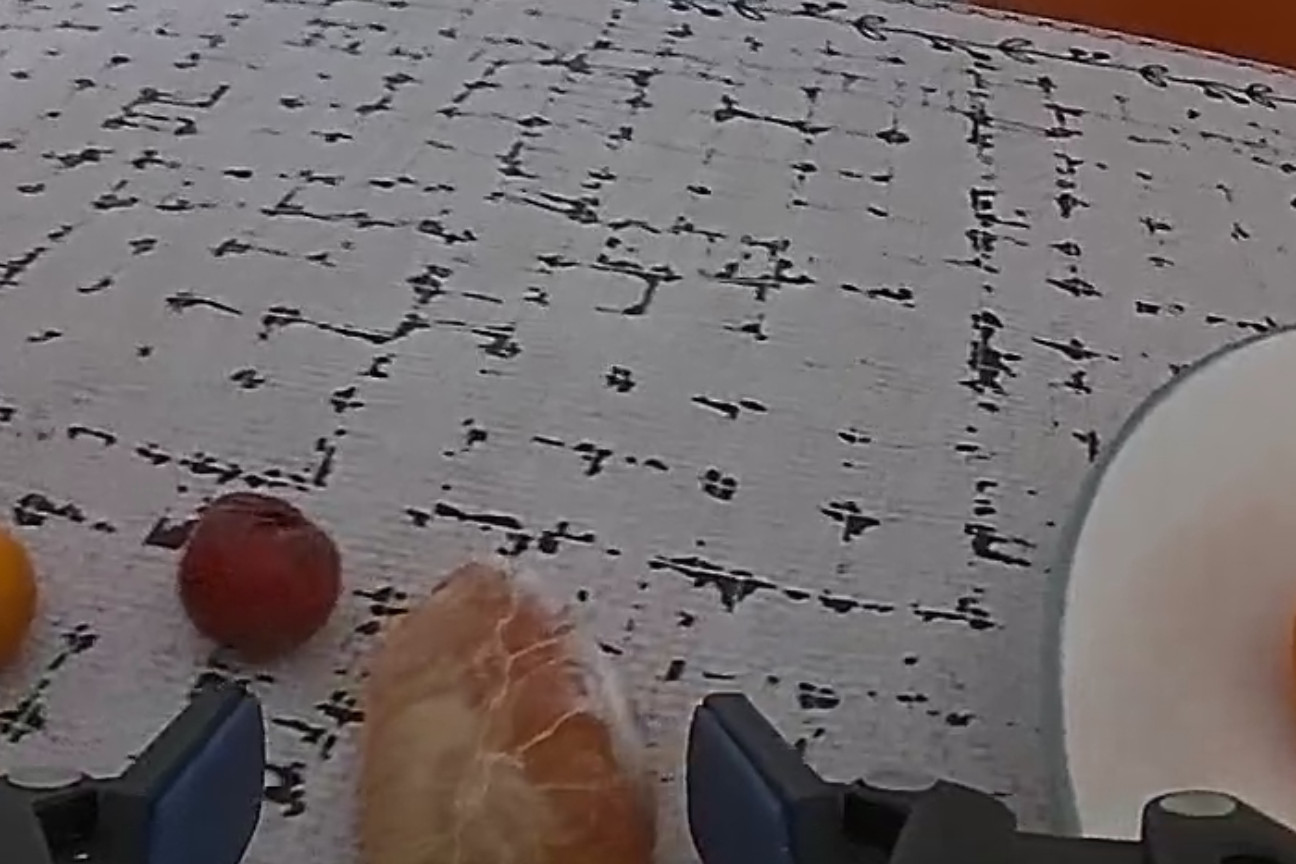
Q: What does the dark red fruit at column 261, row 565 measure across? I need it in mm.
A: 24
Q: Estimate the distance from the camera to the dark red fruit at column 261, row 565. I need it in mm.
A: 197
